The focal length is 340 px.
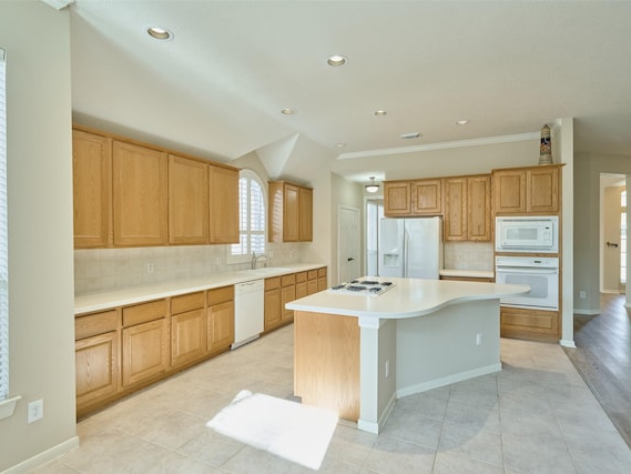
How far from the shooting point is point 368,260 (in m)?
7.92

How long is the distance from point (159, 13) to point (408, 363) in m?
3.23

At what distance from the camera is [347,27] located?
2360mm

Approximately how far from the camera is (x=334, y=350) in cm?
260

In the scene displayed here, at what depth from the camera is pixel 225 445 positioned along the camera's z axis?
90.0 inches

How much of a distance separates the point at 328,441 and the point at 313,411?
385mm

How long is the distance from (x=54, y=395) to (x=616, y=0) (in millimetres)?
4221

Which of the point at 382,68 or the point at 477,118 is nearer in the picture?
the point at 382,68

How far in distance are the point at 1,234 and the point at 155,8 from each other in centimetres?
163

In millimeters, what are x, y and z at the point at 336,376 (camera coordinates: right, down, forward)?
(160, 1060, 2605)

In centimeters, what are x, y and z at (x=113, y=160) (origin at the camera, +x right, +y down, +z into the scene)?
(-179, -68, 305)

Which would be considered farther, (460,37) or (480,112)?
(480,112)

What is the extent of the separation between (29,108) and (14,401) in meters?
1.66

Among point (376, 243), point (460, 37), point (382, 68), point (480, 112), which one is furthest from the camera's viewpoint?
point (376, 243)

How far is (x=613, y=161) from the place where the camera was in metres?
6.20

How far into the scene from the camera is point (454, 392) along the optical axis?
3.04m

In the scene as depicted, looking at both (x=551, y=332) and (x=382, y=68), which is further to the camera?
(x=551, y=332)

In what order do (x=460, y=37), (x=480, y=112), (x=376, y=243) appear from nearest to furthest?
(x=460, y=37) < (x=480, y=112) < (x=376, y=243)

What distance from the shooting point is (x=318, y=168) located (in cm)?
633

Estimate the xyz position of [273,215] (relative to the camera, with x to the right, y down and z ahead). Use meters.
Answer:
(-0.70, -0.35, 5.74)

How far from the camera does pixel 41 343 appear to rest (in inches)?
81.1

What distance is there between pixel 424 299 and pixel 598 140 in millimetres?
4746

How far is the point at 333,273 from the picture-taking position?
655 cm
